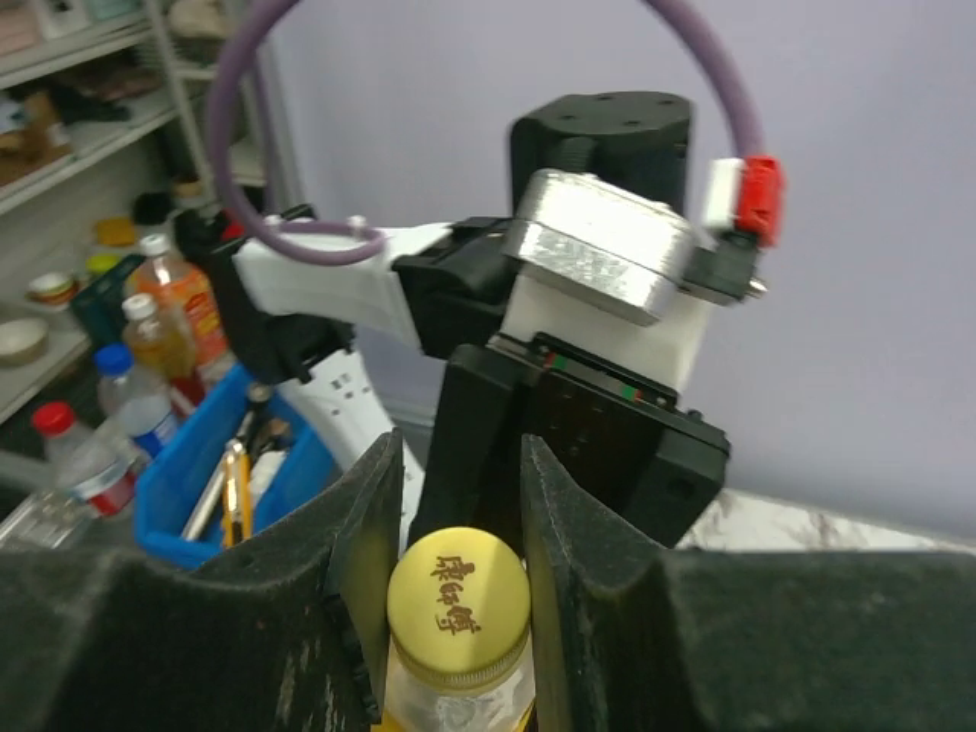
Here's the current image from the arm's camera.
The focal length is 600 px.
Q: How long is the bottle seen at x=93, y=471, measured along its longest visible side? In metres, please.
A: 0.149 m
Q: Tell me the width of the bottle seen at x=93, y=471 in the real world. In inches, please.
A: 2.6 in
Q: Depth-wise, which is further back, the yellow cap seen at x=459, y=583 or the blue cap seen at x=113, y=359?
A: the blue cap
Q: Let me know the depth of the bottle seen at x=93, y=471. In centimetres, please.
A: 67.2 cm
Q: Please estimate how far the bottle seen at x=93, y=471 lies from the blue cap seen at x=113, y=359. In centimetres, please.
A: 15.8 cm
